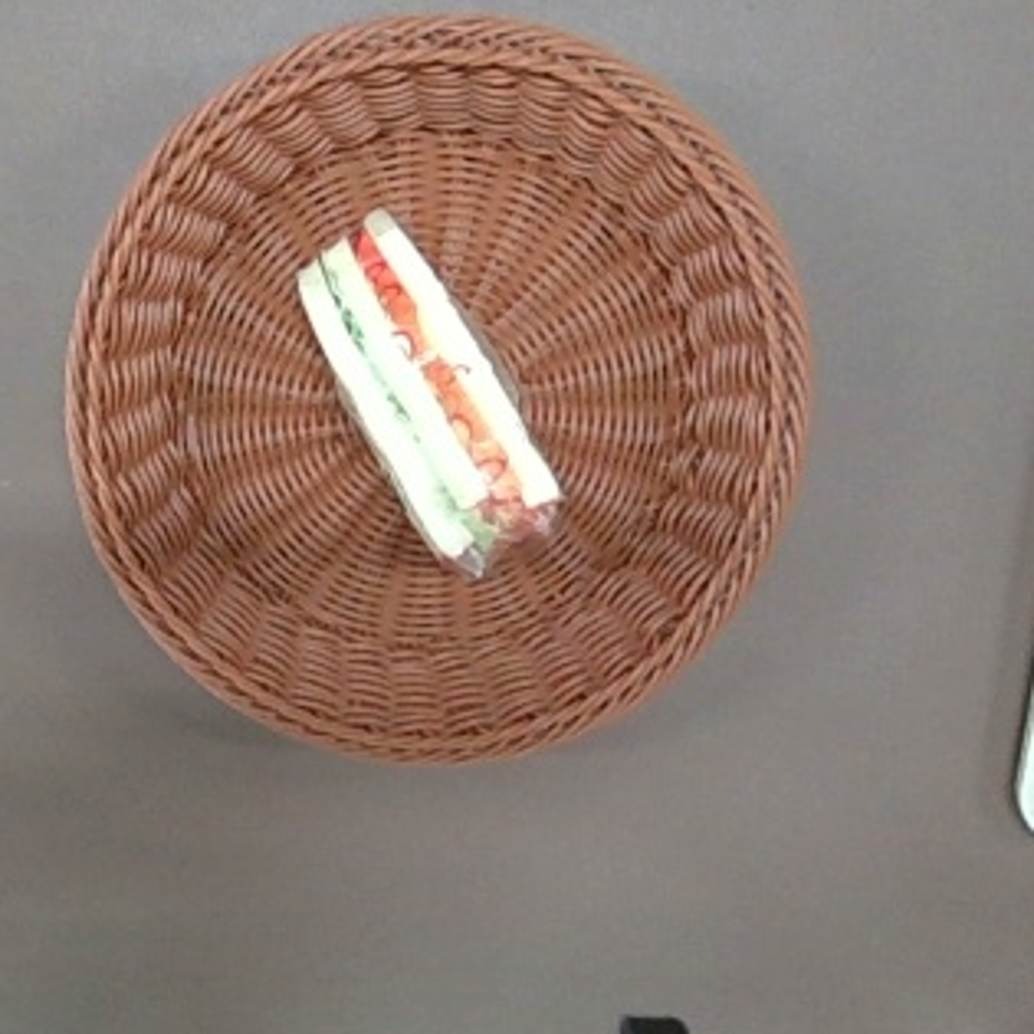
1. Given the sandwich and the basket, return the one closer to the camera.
The sandwich
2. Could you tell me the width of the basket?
29.0 cm
